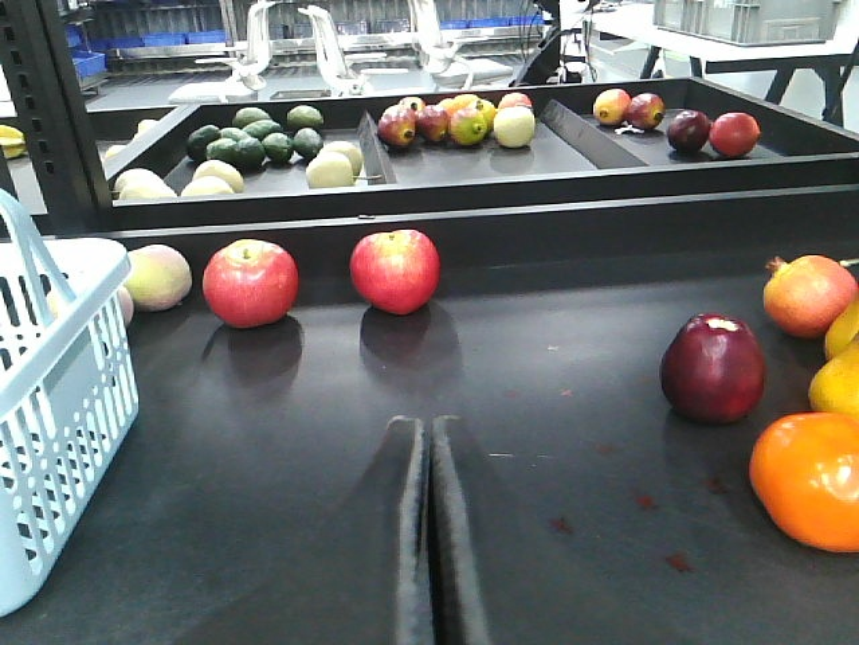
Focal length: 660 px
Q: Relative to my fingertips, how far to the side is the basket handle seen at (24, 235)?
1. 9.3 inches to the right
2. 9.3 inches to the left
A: 2. 9.3 inches to the left
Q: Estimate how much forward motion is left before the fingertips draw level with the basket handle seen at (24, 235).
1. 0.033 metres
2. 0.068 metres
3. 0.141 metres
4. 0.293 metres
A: 4. 0.293 metres
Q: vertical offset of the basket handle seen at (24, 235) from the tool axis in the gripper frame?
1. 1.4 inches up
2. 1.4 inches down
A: 2. 1.4 inches down
